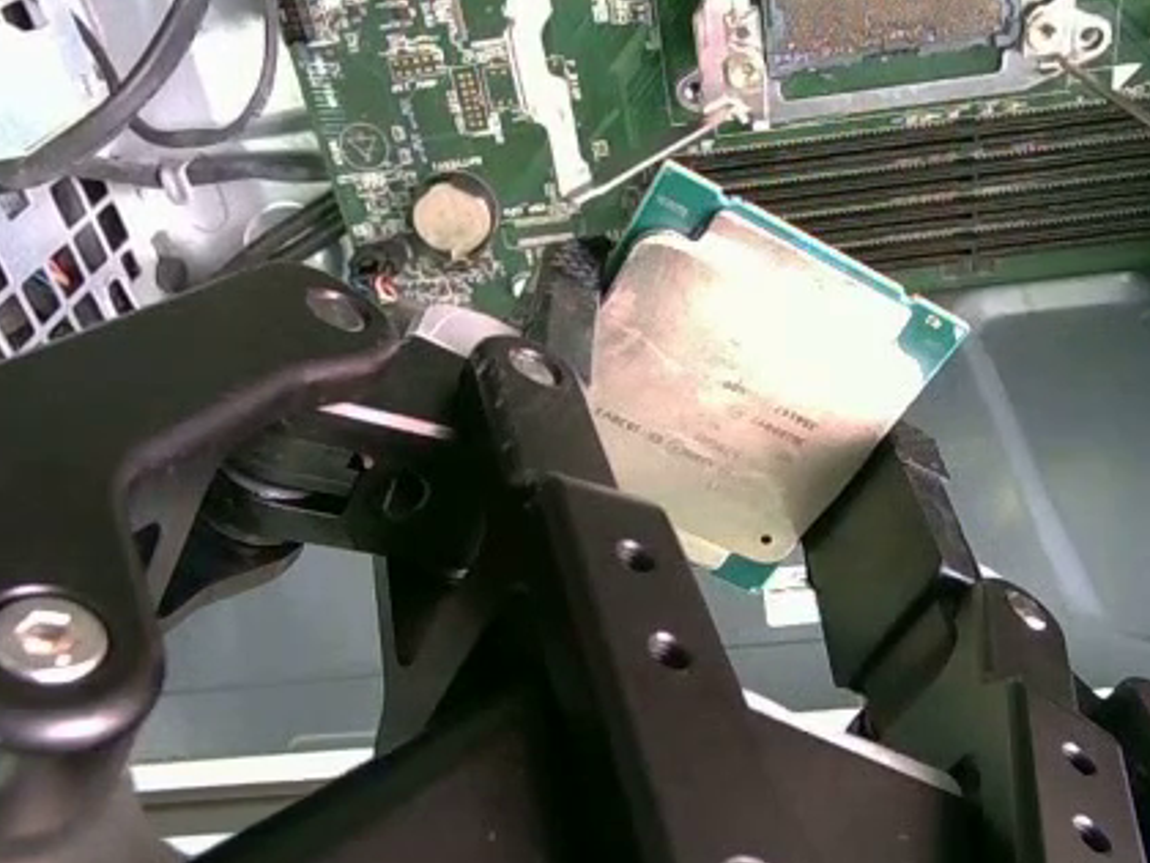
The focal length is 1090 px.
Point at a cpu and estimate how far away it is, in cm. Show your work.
Position in the image: (751, 406)
Edges: (598, 311), (864, 459)
Apparent size = √((864 − 598)² + (459 − 311)²) = 304 px
Physical size ≈ 4.2 cm
Distance = focal length × physical size ÷ apparent size = 1090 × 4.2 ÷ 304 = 15.1 cm
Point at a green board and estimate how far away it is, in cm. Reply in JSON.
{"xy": [423, 94], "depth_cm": 26.6}
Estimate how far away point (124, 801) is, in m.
0.067
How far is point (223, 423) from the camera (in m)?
0.089
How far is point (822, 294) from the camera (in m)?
0.140
